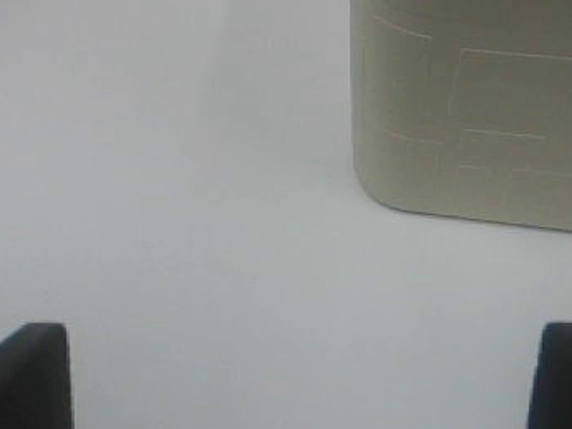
left or right of the gripper, the beige basket at (566, 115)? Use a full sentence.
With the gripper as reference, the beige basket at (566, 115) sits to the right.
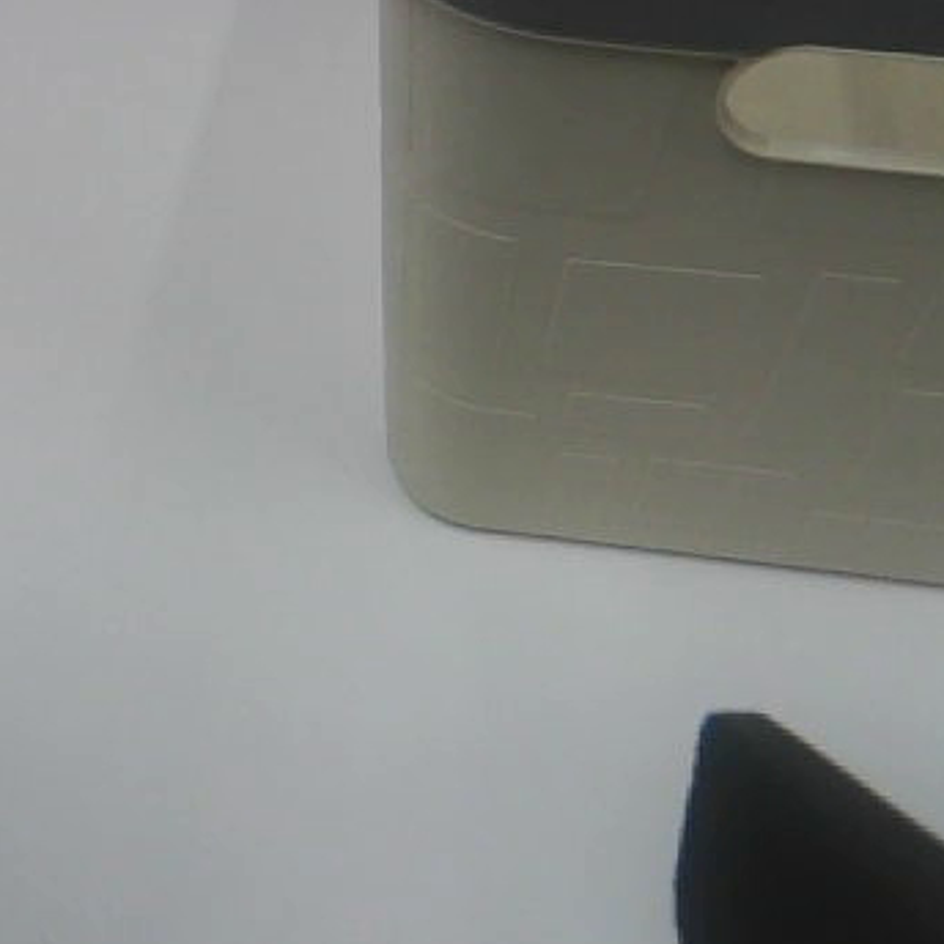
left or right of the gripper, the beige basket at (794, 369)? Use a full sentence.
With the gripper as reference, the beige basket at (794, 369) sits to the right.
